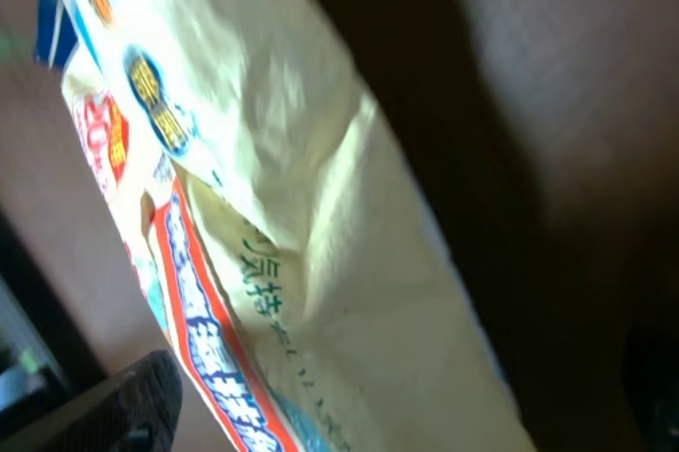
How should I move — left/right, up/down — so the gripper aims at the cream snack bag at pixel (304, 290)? Left 0.6 inches and up 1.0 inches
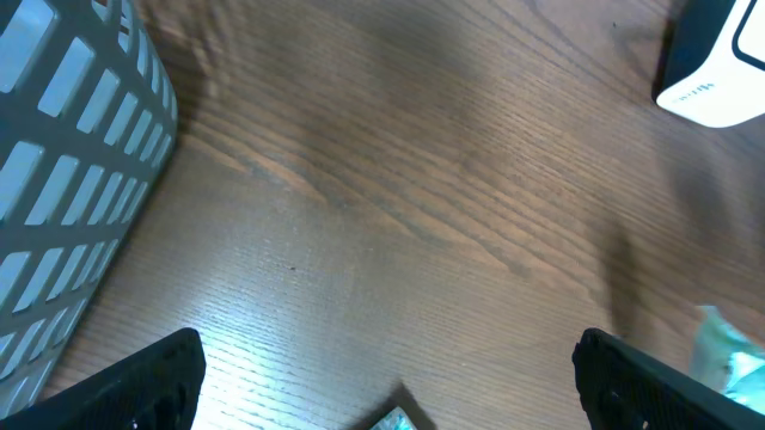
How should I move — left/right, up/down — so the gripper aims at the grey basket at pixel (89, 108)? Left 4.0 inches and up 1.8 inches
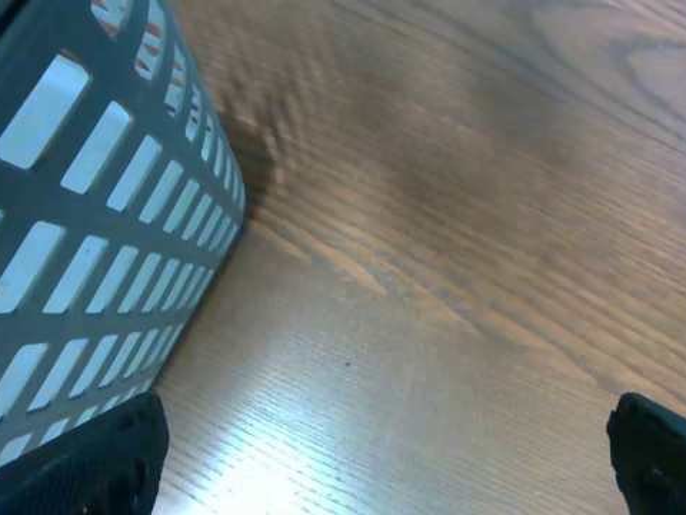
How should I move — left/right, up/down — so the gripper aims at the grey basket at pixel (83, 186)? Left 3.2 inches and up 1.4 inches
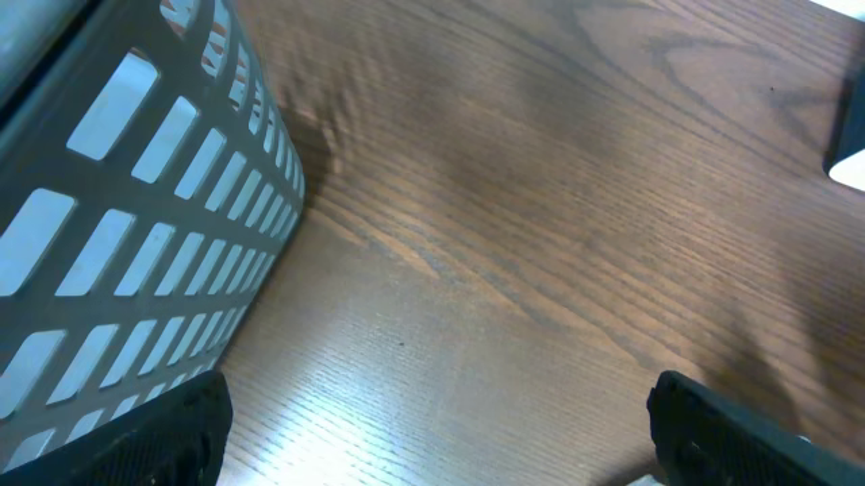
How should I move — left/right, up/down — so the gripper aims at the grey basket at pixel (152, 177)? Left 3.2 inches and up 1.3 inches
